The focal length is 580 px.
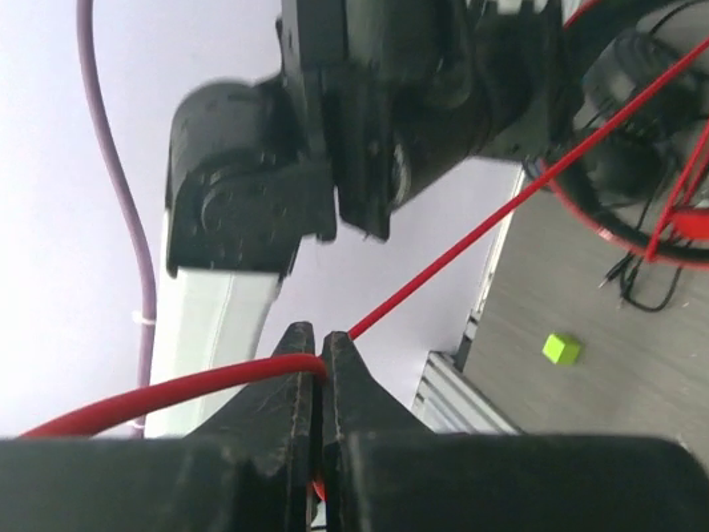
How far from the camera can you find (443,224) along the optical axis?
0.829 meters

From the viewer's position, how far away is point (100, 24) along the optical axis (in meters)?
0.593

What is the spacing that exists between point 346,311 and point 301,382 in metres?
0.718

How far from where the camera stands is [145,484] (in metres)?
0.032

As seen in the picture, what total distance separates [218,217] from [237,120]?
0.042 metres

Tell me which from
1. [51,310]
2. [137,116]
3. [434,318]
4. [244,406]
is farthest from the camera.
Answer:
[434,318]

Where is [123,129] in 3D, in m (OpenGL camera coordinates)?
(-0.260, 0.153, -0.635)

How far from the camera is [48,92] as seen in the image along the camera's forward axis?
59.5 centimetres

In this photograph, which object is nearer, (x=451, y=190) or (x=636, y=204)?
(x=636, y=204)

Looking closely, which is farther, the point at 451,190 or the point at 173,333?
the point at 451,190

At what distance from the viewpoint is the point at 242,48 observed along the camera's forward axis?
0.654 metres

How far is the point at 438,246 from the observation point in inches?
33.03

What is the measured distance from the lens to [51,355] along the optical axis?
2.289 feet

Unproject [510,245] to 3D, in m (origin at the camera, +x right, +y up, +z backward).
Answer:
(0.202, 0.027, -0.759)

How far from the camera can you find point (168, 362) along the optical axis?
28.5cm

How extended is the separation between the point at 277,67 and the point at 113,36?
18.1 centimetres

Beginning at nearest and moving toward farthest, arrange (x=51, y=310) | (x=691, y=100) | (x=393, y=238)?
(x=691, y=100)
(x=51, y=310)
(x=393, y=238)

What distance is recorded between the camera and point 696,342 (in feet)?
1.691

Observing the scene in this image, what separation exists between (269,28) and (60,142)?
266 mm

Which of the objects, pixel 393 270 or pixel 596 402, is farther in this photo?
pixel 393 270

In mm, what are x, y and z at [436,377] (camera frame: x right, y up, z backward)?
(124, -168, -873)

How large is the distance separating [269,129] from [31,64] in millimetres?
475
